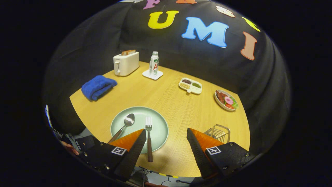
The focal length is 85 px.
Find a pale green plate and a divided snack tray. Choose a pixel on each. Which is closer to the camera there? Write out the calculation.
Pale green plate: at (158, 123), depth: about 28.1 cm
Divided snack tray: at (190, 85), depth: about 53.0 cm
Compare the depths: 28.1 < 53.0
Closer: pale green plate
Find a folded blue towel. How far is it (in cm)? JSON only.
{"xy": [98, 87], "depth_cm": 33.1}
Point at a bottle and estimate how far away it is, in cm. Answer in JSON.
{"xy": [154, 64], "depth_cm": 53.9}
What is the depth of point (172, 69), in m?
0.76
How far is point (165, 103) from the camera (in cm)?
38.8
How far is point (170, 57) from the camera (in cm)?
68.9
